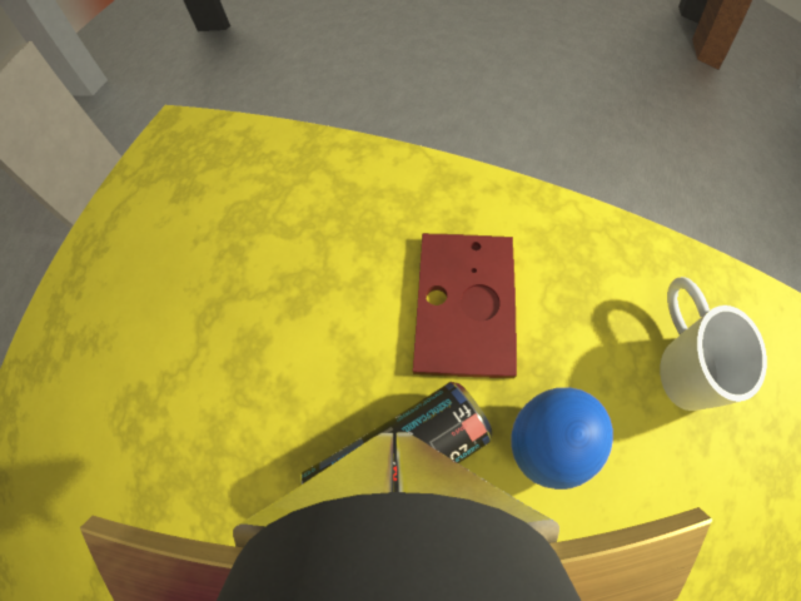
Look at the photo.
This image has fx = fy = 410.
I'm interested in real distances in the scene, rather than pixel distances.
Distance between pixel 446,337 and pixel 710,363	25.0 centimetres
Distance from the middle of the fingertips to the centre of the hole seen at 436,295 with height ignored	12.8 centimetres
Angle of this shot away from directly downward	23 deg
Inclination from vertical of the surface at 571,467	54 deg
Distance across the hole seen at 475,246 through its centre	0.9 centimetres
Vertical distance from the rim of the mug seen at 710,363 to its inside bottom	6.3 centimetres
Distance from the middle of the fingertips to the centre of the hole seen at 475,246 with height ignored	18.1 centimetres
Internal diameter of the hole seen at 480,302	3.3 centimetres
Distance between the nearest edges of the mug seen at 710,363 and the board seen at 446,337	13.4 centimetres
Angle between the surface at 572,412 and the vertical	66 deg
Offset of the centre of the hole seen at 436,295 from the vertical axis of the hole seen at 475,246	5.8 centimetres
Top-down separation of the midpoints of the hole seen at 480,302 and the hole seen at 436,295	3.7 centimetres
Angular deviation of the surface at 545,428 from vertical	54 deg
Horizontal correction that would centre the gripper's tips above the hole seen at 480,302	13.1 centimetres
